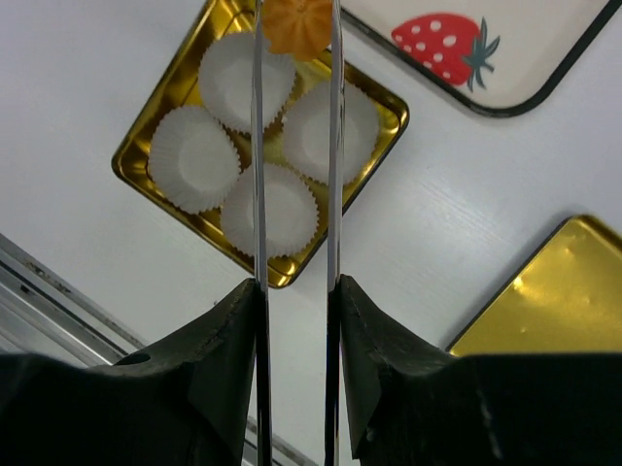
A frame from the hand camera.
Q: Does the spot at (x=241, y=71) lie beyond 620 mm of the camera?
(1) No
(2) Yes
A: (1) No
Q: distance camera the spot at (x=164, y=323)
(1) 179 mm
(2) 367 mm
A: (2) 367 mm
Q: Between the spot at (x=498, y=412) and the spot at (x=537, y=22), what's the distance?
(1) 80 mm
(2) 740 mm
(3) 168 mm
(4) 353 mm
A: (4) 353 mm
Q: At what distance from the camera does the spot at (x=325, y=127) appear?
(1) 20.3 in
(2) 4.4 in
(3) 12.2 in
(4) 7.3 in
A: (3) 12.2 in
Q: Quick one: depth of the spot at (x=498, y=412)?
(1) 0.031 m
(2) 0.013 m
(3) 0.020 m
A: (1) 0.031 m
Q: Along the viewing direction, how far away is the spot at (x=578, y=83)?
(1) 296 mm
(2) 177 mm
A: (1) 296 mm
